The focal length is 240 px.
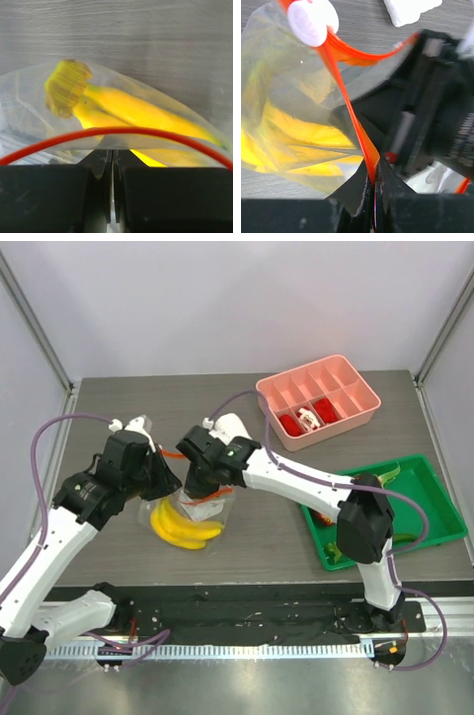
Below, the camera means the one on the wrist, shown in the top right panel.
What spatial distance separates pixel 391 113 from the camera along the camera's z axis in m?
0.18

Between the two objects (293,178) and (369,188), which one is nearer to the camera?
(369,188)

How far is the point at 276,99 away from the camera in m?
0.34

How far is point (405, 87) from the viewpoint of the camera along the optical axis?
0.16 meters

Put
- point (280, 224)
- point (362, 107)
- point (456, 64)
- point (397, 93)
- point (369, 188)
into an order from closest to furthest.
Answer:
point (280, 224) → point (369, 188) → point (456, 64) → point (397, 93) → point (362, 107)

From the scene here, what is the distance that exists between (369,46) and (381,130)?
0.760 ft

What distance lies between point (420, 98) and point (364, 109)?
6.0 cm

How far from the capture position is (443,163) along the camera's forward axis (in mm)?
150

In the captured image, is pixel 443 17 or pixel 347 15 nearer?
pixel 347 15

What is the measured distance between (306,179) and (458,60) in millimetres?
282

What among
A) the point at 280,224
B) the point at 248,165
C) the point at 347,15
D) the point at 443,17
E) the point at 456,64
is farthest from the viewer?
the point at 443,17

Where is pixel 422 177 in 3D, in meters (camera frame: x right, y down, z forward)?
(0.053, 0.049, 0.190)

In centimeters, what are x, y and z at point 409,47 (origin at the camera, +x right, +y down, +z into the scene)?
(3.4, -4.5, 15.5)

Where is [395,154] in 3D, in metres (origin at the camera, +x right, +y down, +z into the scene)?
(0.025, 0.025, 0.153)

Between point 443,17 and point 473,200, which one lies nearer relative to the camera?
point 473,200

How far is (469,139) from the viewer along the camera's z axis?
0.13 meters

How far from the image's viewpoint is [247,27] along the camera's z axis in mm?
318

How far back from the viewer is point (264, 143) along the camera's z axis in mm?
334

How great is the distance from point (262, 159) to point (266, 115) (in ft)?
0.19

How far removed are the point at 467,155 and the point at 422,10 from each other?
27.4 cm

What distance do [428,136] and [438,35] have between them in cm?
6.2

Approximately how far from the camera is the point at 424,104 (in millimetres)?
139

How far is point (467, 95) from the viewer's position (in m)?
0.14
